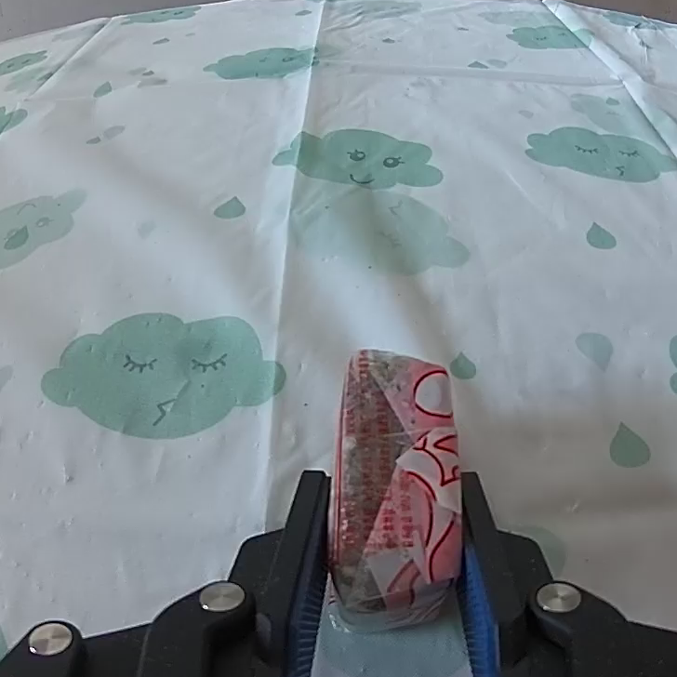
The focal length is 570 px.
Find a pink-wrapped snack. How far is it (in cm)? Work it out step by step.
Location: (396, 468)
Endpoints: (332, 489), (459, 489)
Apparent span = 459 - 332 = 127 px
Physical span ≈ 2.3 cm
Distance = focal length × physical span / apparent span = 570 × 2.3 / 127 = 10.3 cm
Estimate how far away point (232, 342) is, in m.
0.16
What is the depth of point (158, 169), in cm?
22.0
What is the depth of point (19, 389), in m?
0.15
